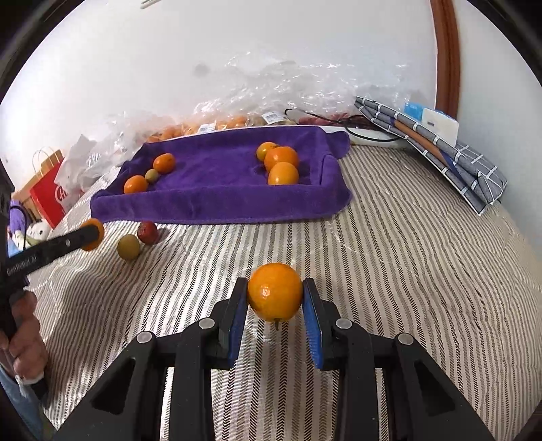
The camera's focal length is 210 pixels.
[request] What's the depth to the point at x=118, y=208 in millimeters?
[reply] 228 mm.
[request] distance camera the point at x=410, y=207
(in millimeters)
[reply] 207 mm.
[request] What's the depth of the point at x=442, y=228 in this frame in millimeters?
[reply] 177 mm.
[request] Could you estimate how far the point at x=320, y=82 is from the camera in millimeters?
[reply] 378 mm.
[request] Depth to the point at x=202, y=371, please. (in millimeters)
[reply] 53 mm.
